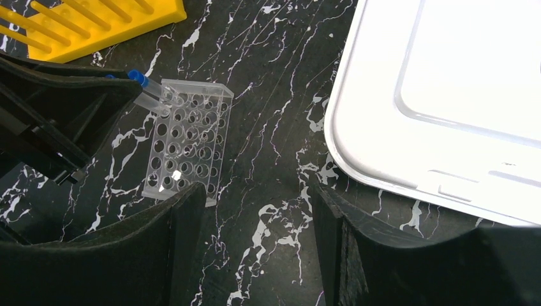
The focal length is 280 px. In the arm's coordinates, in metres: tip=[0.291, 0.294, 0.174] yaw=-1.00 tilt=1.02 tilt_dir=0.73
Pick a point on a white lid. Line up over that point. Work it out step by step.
White lid: at (432, 117)
Where the gripper would land: (297, 188)
Gap right in the picture ≈ 0.090 m
Gap up in the picture ≈ 0.034 m
Picture right, in the arm's axes = (cos(yaw), sin(yaw)) = (cos(-1.00), sin(-1.00)) = (0.540, -0.841)
Picture up, in the arm's axes = (-sin(yaw), cos(yaw)) = (0.841, 0.540)
Move = gap right × picture right + gap up × picture up = 0.090 × (0.540, -0.841) + 0.034 × (0.841, 0.540) = (0.077, -0.057) m
Goal = tip + move = (0.291, 0.294) + (0.077, -0.057) = (0.368, 0.237) m
Distance to move = √(0.077² + (-0.057)²) = 0.096 m
Lined up already (within 0.02 m)? 0.096 ≥ 0.02, so no
